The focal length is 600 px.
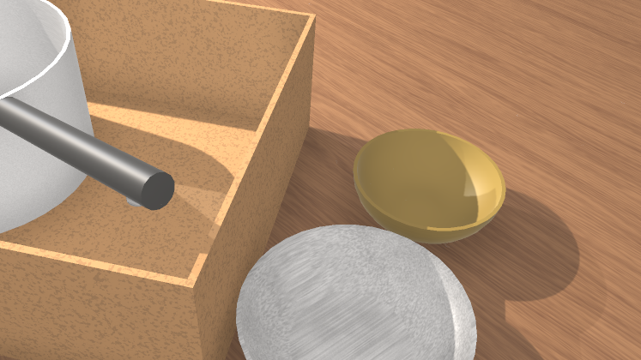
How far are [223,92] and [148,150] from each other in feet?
0.307

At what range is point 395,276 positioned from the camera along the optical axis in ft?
1.434

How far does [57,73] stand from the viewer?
0.442m

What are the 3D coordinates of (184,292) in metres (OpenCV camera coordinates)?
(-0.069, 0.057, 0.297)

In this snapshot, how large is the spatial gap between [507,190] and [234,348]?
28.6 centimetres

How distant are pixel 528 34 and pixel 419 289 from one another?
46.7 centimetres

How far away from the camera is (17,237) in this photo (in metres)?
0.460

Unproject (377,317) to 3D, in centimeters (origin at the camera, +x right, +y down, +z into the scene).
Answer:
(4.1, 9.9, 42.5)

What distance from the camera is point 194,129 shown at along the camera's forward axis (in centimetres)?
57.4

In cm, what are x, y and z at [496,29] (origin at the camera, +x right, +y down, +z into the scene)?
(22.4, -19.2, 76.7)

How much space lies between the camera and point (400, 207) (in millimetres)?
510

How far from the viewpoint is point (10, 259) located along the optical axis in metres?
0.309

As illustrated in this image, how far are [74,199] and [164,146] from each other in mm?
96

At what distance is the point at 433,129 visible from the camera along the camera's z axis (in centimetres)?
60.3

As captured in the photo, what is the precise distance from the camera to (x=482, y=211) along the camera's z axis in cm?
49.1

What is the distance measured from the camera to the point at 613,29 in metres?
0.787

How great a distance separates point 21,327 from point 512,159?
439 mm
